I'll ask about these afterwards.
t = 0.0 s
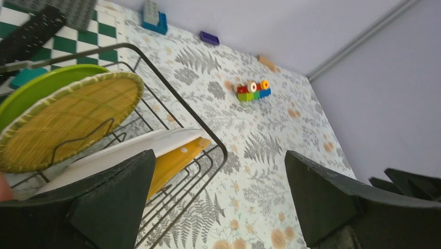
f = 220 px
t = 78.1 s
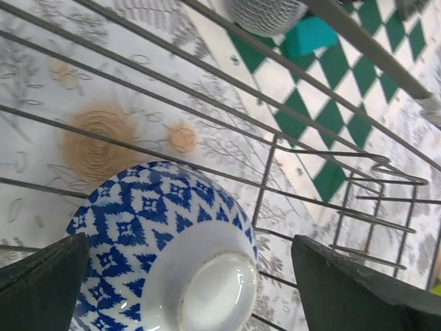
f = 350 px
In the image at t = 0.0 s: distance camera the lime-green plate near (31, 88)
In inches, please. 8.5
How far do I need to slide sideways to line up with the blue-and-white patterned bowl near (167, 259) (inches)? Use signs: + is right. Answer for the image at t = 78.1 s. -0.3
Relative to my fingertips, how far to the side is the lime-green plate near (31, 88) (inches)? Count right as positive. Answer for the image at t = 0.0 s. -7.2
